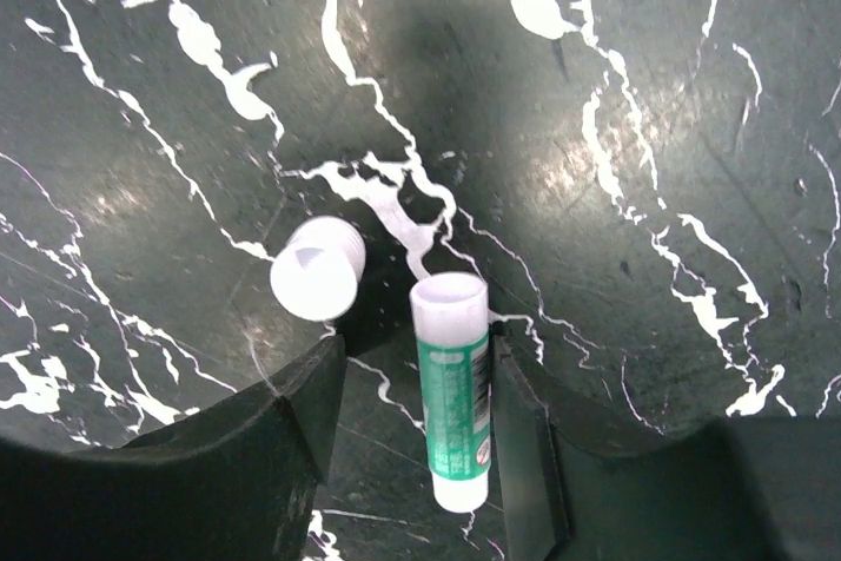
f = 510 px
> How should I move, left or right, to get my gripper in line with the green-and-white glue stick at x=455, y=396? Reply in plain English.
Right for the green-and-white glue stick at x=455, y=396.
